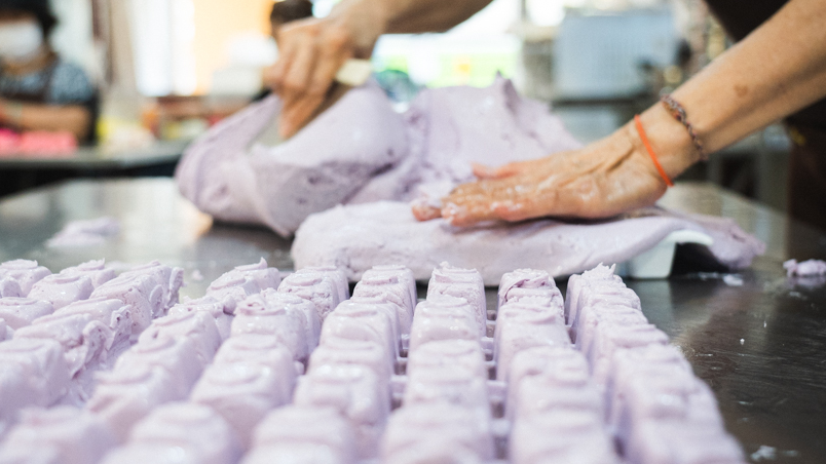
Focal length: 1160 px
Prompt: In the actual world, point [662, 447] is how far from the red string bracelet at [651, 150]? Roughly is fine.
Response: Close to 345 millimetres.

Prompt: Between the beaded bracelet at [684, 123] and point [662, 447], which is further from where the shot was taken?
Response: The beaded bracelet at [684, 123] is deeper.

Prompt: Who's farther from the camera here, the red string bracelet at [651, 150] or point [565, 425]?
Response: My answer is the red string bracelet at [651, 150].

Prompt: Could you work out the distance between point [248, 406] and the beaded bracelet at [684, 123]? Roughly is fine.
Response: roughly 394 millimetres

Prompt: What depth does the camera see the portioned purple dough piece at [479, 242] at? Roughly is fine.
Response: About 767 millimetres.

Prompt: Say the depth of point [368, 168]. Roughly is fine.
Response: I'd say 888 millimetres.

